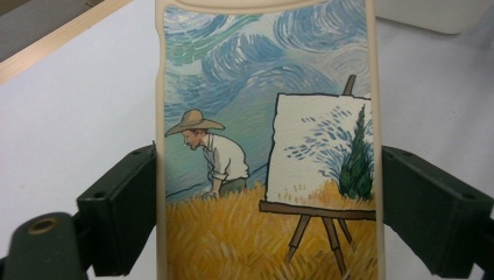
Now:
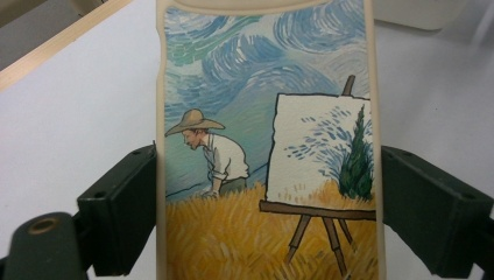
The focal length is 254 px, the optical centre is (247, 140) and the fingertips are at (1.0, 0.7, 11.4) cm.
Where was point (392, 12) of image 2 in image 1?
[410, 13]
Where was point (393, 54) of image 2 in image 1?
[409, 56]
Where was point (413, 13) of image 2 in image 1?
[432, 16]
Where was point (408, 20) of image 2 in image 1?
[426, 23]
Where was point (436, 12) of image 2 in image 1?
[454, 14]
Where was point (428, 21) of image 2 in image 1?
[446, 24]
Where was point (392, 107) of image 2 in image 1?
[399, 109]
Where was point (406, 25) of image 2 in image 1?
[424, 27]
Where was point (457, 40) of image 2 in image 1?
[474, 44]
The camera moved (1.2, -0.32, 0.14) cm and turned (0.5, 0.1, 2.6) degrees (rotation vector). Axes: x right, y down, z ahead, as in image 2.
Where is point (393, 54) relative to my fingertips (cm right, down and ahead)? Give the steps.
Same point in image 1: (409, 56)
Lens distortion: small, but the point shifts too little to triangulate reliably
Depth by eye ≈ 23.3 cm
Right of the camera ≈ 13.5 cm
Down from the camera ≈ -8.0 cm
Offset = (right, down, depth) - fingertips = (13.5, -8.0, 23.3) - (1.0, 0.7, 11.4) = (12.5, -8.7, 11.9) cm
Between the fingers? no
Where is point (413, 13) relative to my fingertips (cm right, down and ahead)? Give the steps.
Same point in image 1: (432, 16)
Lens distortion: small
With the camera's turn undone = (432, 16) rotated by (-0.5, -0.1, -2.6) degrees = (425, 11)
Disparity in x = 425 - 413 = 12 px
Pixels from centre = 425 - 247 = 178 px
Depth = (focal length × move right - pixels from centre × move ahead) / disparity = (254 × 1.2 - 178 × 0.14) / 12 = (304.8 - 24.92) / 12 = 279.88 / 12 = 23.3 cm
Right of the camera ≈ 15.4 cm
Down from the camera ≈ -11.8 cm
Offset = (right, down, depth) - fingertips = (15.4, -11.8, 23.3) - (1.0, 0.7, 11.4) = (14.4, -12.5, 11.9) cm
Between the fingers? no
